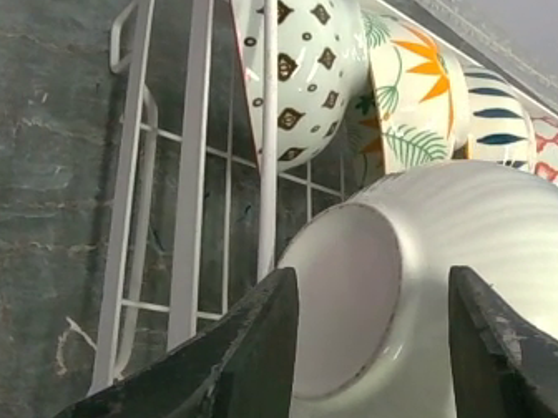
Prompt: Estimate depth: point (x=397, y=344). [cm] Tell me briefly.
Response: Roughly 14.7cm from the viewpoint.

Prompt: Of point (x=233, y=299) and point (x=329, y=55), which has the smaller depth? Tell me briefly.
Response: That's point (x=329, y=55).

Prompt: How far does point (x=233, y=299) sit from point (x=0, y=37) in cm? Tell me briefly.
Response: Somewhere around 17.3cm.

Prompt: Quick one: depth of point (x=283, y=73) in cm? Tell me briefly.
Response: Roughly 26.2cm from the viewpoint.

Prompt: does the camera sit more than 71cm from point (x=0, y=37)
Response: no

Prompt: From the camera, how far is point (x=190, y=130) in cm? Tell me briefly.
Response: 24.9cm, roughly.

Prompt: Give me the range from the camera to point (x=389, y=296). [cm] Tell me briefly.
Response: The depth is 15.3cm.

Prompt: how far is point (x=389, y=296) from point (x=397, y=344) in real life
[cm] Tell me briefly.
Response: 1.2cm

